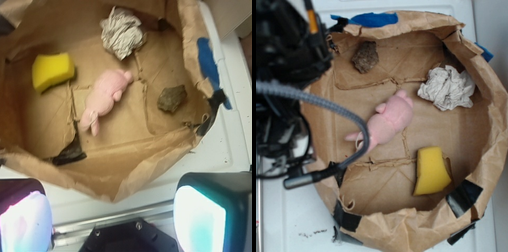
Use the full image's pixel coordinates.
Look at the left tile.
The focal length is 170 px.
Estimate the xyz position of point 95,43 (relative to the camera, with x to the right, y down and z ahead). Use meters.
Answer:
(-0.046, -0.127, 0.261)

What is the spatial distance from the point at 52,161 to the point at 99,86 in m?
0.127

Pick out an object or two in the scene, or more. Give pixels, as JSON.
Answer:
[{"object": "paper bag", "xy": [125, 174]}]

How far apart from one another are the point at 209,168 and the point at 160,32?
22.0cm

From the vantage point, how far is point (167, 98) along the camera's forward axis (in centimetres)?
24.0

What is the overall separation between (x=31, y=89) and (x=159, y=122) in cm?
19.9

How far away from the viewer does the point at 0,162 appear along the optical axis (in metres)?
0.121

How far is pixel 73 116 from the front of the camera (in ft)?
0.803

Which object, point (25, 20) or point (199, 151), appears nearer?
point (25, 20)

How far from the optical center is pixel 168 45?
27.0cm

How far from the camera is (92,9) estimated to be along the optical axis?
0.236 metres

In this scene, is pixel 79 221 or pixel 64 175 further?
pixel 79 221

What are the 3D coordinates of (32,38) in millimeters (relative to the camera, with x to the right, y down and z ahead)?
(-136, -129, 236)

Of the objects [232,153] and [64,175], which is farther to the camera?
[232,153]

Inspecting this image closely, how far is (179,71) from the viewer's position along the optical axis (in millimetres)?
268

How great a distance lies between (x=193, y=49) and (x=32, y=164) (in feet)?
0.565

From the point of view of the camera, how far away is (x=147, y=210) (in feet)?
0.836

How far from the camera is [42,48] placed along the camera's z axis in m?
0.252
